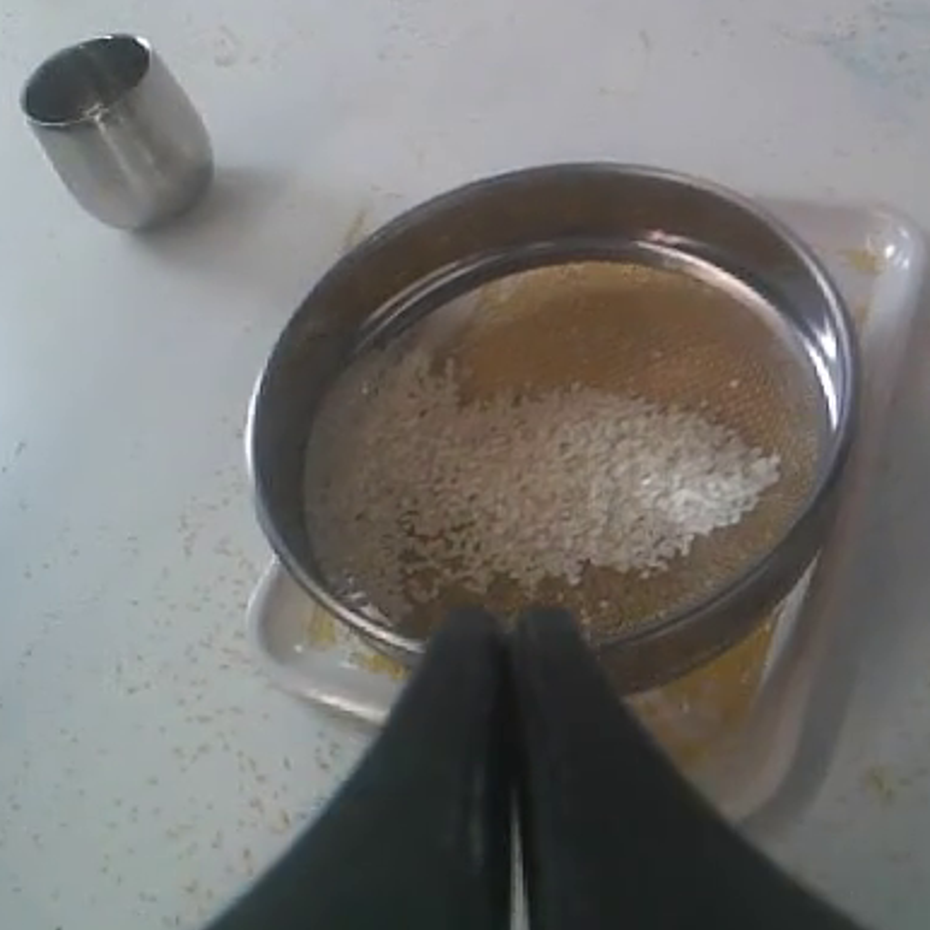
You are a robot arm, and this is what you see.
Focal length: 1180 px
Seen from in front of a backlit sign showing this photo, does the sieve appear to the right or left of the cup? right
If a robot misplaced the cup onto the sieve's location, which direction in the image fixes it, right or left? left
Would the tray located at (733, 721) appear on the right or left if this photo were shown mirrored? left
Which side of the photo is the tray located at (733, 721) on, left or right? right
